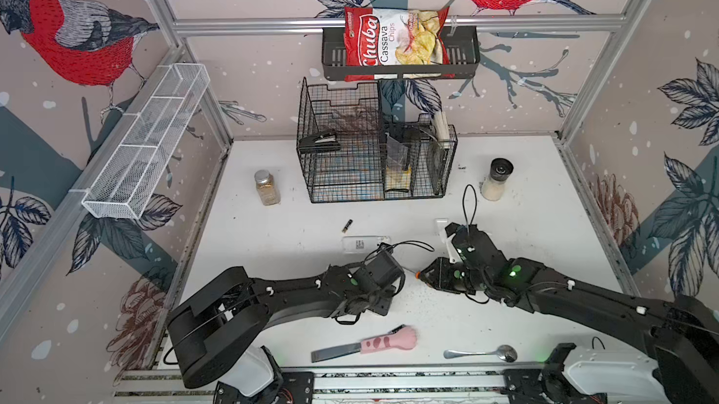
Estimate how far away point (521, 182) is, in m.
1.108
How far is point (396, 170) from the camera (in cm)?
105.8
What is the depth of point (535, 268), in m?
0.614
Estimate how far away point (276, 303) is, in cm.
47.7
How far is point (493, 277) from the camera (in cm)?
64.3
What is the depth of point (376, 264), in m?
0.691
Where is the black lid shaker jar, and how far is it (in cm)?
(494, 188), 103.7 cm
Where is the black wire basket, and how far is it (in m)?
(341, 146), 0.895 m
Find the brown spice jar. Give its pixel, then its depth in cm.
(265, 183), 99.2 cm
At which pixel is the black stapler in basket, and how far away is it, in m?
(318, 143), 0.911 m
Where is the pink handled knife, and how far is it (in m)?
(402, 337), 0.801 m
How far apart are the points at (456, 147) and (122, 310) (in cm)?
85.0
